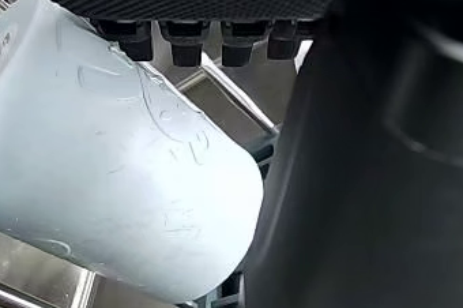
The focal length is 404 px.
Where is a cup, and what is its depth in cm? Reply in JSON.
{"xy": [89, 162], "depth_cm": 11.6}
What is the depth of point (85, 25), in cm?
11.8
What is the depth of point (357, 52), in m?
0.05
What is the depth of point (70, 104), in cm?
11.2
